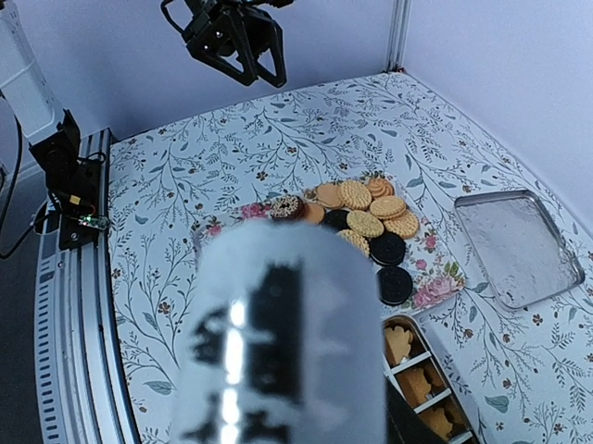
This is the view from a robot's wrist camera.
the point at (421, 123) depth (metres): 0.562
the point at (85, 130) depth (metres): 0.566
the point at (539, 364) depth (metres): 0.270
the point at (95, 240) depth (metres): 0.397
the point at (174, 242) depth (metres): 0.395
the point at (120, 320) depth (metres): 0.324
